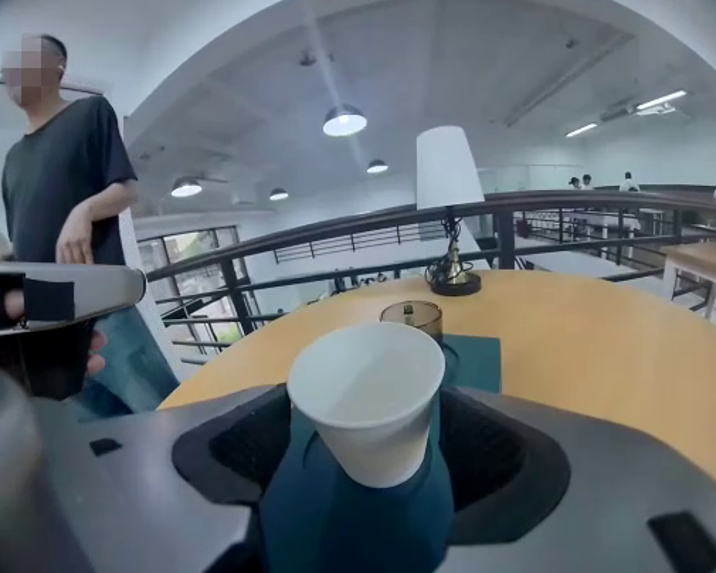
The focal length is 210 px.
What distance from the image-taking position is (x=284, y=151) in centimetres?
449.7

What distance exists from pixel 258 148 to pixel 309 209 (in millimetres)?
2205

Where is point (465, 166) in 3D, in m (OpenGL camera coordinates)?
(0.227, 0.253, -0.389)

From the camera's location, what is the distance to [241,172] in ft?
12.69

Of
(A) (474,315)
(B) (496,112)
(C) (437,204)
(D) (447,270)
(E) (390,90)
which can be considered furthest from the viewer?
(B) (496,112)

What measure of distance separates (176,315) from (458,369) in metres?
5.99

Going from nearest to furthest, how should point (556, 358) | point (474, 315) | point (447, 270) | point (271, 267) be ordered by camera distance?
1. point (556, 358)
2. point (474, 315)
3. point (447, 270)
4. point (271, 267)

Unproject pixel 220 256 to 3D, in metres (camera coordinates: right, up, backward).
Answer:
(-0.717, 0.158, -1.006)

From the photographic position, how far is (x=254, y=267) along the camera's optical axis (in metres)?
6.50

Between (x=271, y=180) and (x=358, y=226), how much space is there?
5660mm

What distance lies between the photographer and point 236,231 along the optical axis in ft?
21.19

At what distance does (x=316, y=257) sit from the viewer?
6.39 meters

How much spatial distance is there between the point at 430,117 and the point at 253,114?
11.887 ft

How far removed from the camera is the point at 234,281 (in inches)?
41.59

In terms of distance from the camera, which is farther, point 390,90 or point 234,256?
point 390,90

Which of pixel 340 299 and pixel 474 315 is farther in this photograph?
pixel 340 299

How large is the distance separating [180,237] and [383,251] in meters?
5.40

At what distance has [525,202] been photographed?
25.47 inches

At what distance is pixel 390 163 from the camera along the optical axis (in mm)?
4824

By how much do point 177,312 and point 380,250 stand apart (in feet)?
18.00

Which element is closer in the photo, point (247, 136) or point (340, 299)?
point (340, 299)

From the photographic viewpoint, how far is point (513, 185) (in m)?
4.59

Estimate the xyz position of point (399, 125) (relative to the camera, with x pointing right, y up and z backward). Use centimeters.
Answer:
(90.9, 361.2, -409.7)
